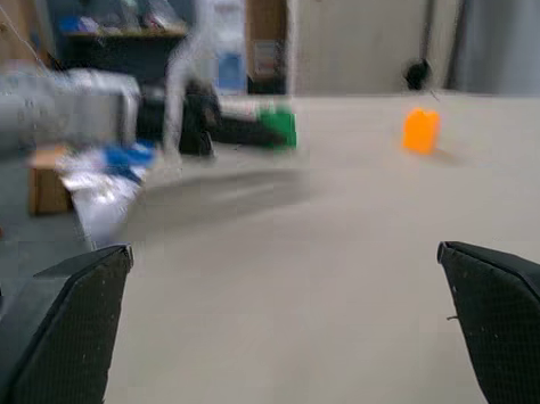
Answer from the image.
Prompt: In the real world, how wide is the orange-yellow cube located at (419, 130)? Answer in a sentence.
Response: The physical width of the orange-yellow cube located at (419, 130) comes out to 4.2 centimetres.

Prompt: checking depth order, the green cube located at (278, 130) or the orange-yellow cube located at (419, 130) nearer the camera? Answer in a sentence.
Response: Comparing the green cube located at (278, 130) with the orange-yellow cube located at (419, 130), the nearer to the camera is the green cube.

